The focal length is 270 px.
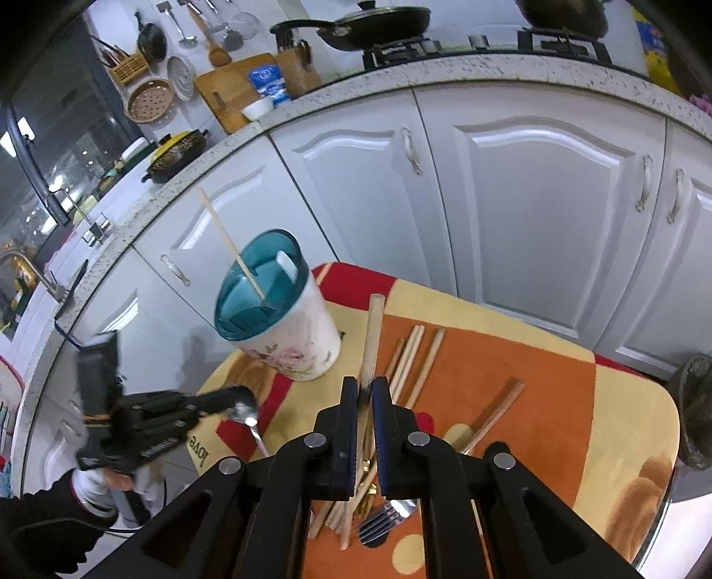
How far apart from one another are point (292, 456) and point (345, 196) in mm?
723

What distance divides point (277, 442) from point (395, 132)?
22.00 inches

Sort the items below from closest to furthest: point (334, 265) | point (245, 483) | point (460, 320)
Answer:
point (245, 483), point (460, 320), point (334, 265)

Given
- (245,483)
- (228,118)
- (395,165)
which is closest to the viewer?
(245,483)

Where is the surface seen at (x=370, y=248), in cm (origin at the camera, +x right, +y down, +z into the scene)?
(3.5, -21.0, 83.8)

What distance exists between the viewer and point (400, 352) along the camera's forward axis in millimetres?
304

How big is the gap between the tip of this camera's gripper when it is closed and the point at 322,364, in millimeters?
188

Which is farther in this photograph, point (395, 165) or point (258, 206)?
point (258, 206)

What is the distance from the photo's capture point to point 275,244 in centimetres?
29.2

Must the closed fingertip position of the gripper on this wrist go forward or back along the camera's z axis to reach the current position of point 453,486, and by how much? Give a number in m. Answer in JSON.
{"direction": "back", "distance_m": 0.072}

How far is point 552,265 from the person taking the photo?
47.7cm

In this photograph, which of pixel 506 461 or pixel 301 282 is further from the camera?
pixel 301 282

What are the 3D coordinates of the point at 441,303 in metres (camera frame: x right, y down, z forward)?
(0.101, -0.016, 0.325)

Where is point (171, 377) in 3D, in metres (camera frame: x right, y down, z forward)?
(-0.510, 0.168, 0.610)

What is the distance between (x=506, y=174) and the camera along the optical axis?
1.295 ft

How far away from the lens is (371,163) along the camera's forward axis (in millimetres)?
552

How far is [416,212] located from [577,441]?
1.863 ft

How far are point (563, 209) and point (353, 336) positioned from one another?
43.7 centimetres

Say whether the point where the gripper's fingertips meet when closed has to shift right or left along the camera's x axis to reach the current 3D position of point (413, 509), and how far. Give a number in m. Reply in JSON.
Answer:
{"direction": "right", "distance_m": 0.047}

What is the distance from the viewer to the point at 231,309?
0.956 feet

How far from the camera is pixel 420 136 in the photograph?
42.9 centimetres

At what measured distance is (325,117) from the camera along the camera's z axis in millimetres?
491

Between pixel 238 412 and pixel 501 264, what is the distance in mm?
605

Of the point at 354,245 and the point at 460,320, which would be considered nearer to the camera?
the point at 460,320

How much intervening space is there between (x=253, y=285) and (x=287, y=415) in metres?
0.160

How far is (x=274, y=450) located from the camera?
0.914ft

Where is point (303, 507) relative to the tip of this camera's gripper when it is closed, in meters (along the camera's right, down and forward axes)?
(-0.015, 0.011, -0.074)
